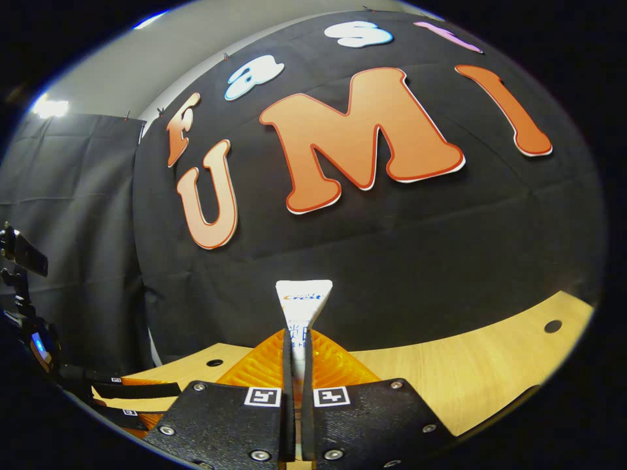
### Along the viewing direction, how far away is the toothpaste located at x=302, y=307?
Approx. 15.4 cm

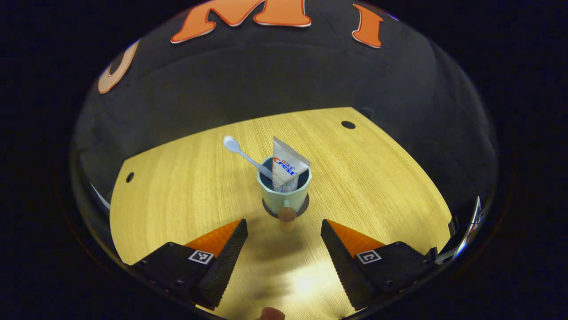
### Along the viewing direction, how far away is the spot at pixel x=244, y=61?
Approx. 26.5 cm

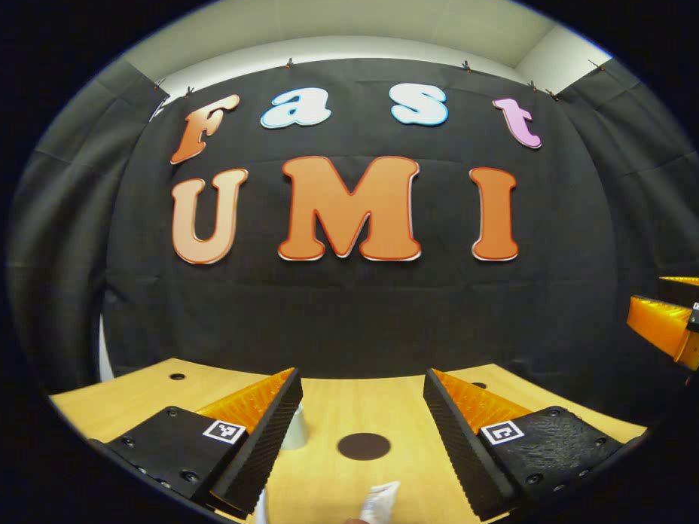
### Along the viewing direction, how far away is the spot at pixel x=390, y=176?
Approx. 66.5 cm

